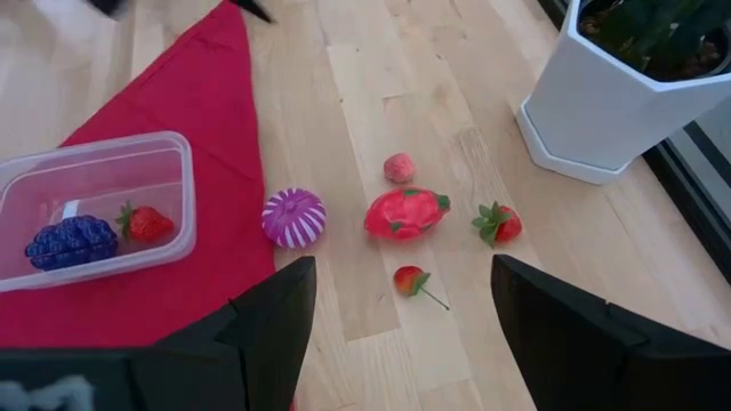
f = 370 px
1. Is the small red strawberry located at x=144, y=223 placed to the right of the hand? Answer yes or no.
no
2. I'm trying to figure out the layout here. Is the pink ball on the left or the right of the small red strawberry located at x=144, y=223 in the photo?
right
